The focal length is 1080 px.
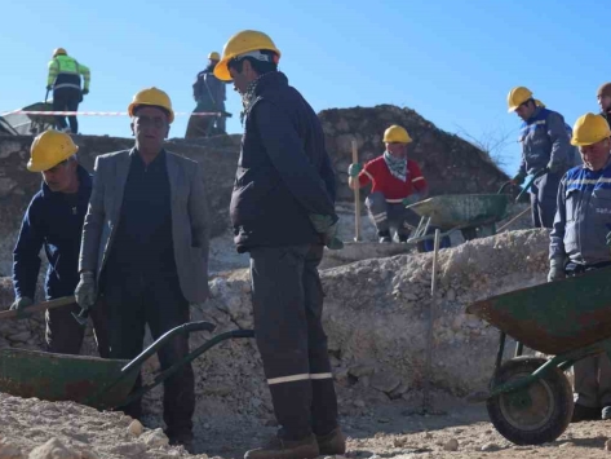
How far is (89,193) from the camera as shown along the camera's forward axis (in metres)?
6.64

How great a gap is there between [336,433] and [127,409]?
160cm

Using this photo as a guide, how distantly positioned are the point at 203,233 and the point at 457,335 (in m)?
3.04

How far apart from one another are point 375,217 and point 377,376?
3167mm

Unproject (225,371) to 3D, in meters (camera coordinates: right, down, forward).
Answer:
(-0.59, 1.05, 8.06)

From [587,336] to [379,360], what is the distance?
13.5ft

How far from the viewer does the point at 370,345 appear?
27.6 ft

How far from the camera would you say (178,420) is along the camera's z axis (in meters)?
5.85

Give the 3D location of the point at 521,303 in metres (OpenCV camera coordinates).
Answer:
(0.87, 0.30, 4.30)

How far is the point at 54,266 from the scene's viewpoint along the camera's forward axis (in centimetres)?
658

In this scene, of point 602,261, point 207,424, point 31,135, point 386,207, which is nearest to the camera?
point 602,261

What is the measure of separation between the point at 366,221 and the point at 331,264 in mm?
4994

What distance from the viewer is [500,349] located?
5192 mm

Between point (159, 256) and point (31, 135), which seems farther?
point (31, 135)

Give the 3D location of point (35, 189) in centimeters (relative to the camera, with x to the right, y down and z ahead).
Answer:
(-398, -60, 1618)

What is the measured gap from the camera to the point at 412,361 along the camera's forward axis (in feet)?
27.3

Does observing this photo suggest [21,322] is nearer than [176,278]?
No

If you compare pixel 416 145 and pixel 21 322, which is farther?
pixel 416 145

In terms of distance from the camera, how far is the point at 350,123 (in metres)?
17.5

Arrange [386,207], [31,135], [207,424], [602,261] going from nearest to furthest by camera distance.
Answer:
[602,261] < [207,424] < [386,207] < [31,135]

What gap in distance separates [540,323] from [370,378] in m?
4.02

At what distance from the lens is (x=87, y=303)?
5.91 m

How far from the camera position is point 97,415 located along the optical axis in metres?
4.96
